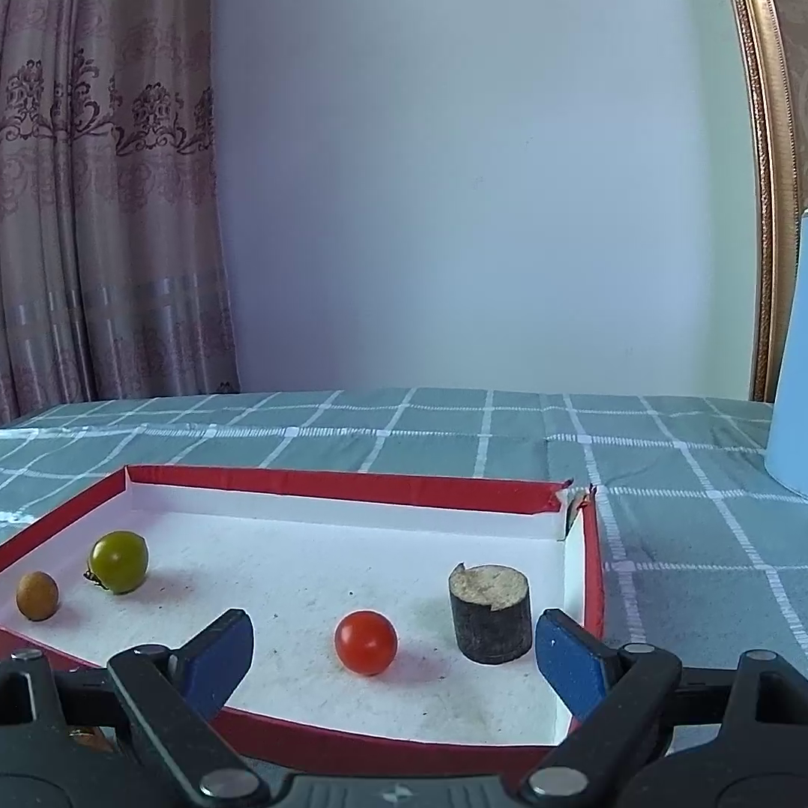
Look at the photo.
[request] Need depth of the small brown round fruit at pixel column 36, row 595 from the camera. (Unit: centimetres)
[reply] about 25.9 centimetres
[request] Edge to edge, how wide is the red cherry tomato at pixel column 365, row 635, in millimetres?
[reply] about 26 millimetres
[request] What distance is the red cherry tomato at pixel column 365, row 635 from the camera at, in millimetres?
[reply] about 228 millimetres
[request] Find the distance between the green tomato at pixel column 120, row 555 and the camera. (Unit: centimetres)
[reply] about 28.3 centimetres
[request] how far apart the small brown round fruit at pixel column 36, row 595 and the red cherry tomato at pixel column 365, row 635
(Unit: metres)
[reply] about 0.187 metres
